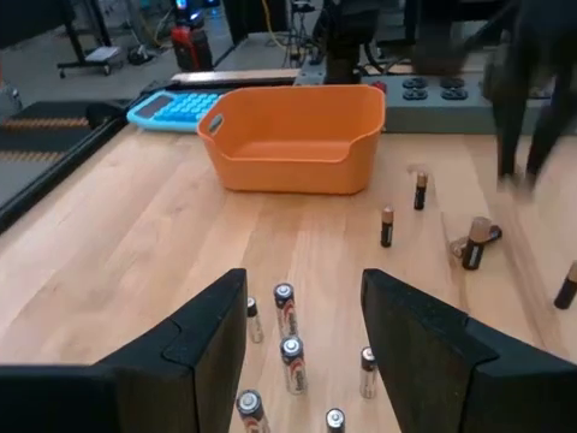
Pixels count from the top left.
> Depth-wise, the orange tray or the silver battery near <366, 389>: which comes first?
the silver battery
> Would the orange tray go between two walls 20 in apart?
yes
